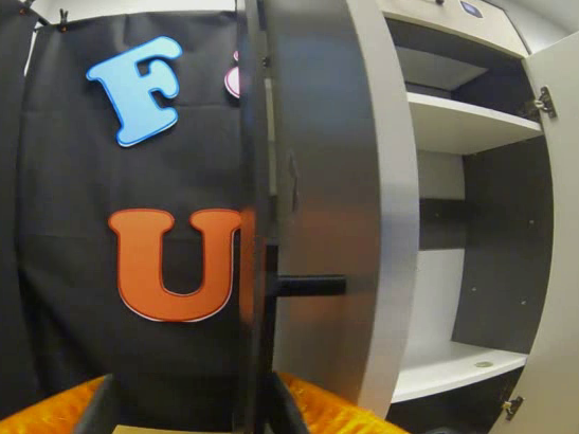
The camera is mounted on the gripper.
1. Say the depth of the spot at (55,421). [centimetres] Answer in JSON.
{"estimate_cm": 7.3}
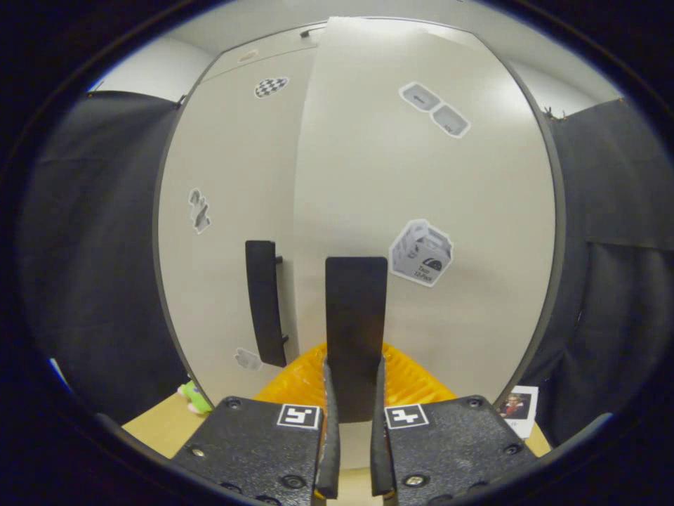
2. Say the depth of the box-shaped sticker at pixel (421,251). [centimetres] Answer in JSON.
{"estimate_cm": 14.5}
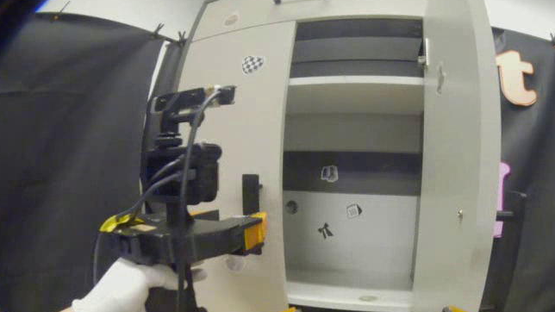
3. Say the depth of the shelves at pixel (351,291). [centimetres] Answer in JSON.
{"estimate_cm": 50.8}
